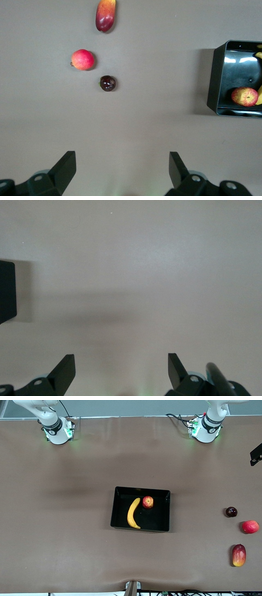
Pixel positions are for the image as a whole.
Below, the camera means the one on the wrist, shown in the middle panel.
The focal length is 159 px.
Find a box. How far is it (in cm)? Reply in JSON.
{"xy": [7, 292], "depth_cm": 58.3}
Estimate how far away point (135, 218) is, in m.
0.580
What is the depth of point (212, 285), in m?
0.617
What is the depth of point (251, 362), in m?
0.670
